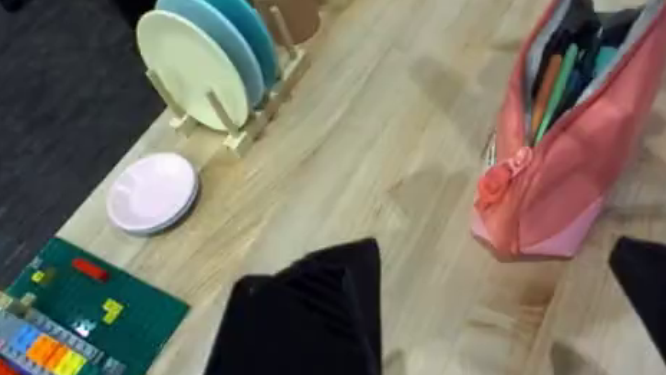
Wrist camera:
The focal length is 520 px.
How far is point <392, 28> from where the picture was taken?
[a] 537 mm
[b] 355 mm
[a]
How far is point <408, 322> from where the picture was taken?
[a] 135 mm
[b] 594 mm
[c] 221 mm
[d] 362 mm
[d]
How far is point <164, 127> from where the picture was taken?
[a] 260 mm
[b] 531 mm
[b]
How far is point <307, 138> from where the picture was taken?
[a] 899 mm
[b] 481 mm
[b]
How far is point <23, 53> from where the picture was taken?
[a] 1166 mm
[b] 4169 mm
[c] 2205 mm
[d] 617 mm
[c]
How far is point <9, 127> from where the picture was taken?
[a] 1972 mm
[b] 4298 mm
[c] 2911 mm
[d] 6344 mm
[a]
